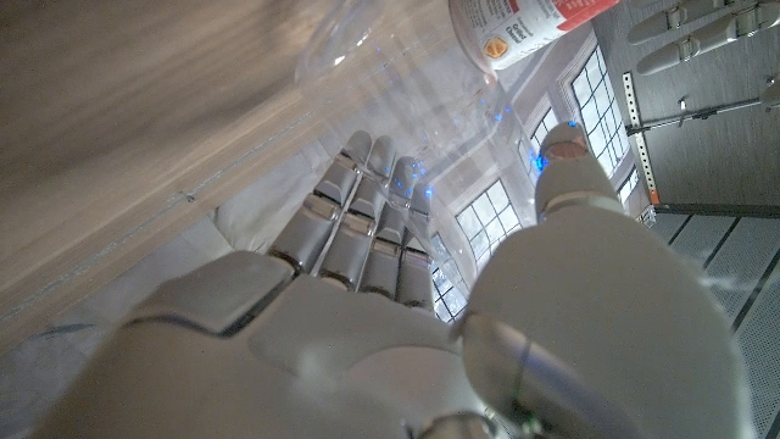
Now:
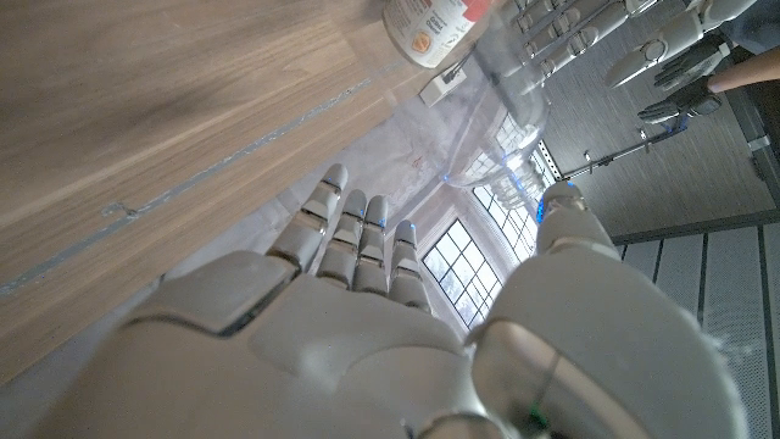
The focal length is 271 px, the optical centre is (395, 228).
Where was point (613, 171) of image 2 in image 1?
[711, 127]
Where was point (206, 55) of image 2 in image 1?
[249, 93]
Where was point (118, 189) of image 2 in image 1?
[179, 185]
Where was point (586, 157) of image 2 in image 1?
[681, 105]
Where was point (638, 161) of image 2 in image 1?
[749, 120]
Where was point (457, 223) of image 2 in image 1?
[498, 183]
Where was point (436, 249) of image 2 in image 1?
[472, 208]
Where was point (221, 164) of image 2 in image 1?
[265, 141]
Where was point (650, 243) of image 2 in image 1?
[725, 218]
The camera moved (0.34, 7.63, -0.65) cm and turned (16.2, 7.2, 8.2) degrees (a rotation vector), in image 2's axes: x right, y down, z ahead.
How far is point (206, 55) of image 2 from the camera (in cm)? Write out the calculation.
Match in image 1: (249, 93)
Lens distortion: small, but non-square pixels can throw off triangulation
Depth by eye ≈ 15.0 cm
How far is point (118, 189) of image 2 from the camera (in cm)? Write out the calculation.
Match in image 1: (179, 185)
Lens distortion: small
With the camera's turn undone = (179, 185) rotated by (-16.2, -7.2, -8.2) degrees = (115, 300)
Parallax in y = 300 - 189 = 111 px
Pixels from centre = 300 - 228 = 72 px
Depth = (focal length × move down - pixels from centre × move ahead) / parallax = (271 × 7.63 - 72 × (-0.65)) / 111 = (2067.73 - (-46.8)) / 111 = 2114.53 / 111 = 19.0 cm
